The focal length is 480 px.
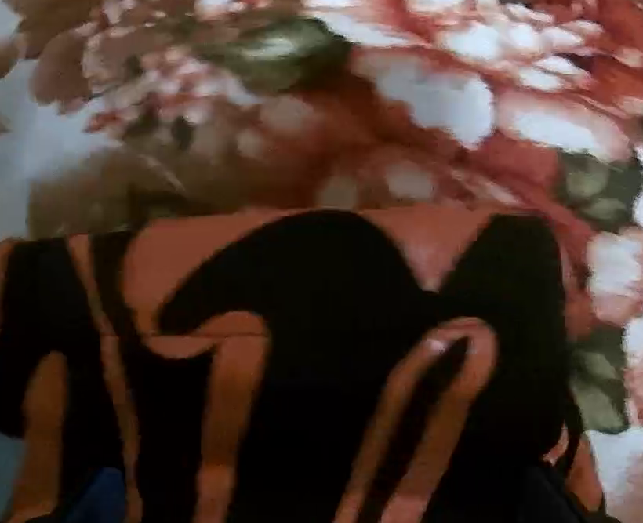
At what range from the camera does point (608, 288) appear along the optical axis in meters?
0.163

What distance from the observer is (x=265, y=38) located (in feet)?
0.668

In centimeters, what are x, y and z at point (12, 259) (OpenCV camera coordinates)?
(-8.8, -0.4, 11.8)

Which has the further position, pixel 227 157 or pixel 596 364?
pixel 227 157

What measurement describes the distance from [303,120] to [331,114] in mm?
11

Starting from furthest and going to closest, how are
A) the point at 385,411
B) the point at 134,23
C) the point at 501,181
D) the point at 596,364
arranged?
the point at 134,23
the point at 501,181
the point at 596,364
the point at 385,411

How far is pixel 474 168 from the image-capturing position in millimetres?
180

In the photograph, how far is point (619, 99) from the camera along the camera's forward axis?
0.195 m

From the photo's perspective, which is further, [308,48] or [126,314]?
[308,48]

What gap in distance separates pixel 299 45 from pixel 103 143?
3.74 inches

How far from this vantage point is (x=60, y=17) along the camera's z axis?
0.704 ft

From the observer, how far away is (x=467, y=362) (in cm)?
10.5

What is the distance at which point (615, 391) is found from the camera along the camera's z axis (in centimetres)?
14.8

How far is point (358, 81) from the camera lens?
194 mm

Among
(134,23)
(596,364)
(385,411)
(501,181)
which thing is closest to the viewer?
(385,411)

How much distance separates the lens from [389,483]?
101mm

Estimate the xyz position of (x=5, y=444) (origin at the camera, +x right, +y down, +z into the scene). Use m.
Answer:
(-0.088, 0.047, 0.105)

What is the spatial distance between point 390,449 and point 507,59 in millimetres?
185

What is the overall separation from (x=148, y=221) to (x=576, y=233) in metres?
0.165

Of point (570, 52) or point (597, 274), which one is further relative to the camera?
point (570, 52)

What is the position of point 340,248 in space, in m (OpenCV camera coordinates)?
(0.004, -0.003, 0.111)

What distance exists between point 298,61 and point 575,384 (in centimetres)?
17.1
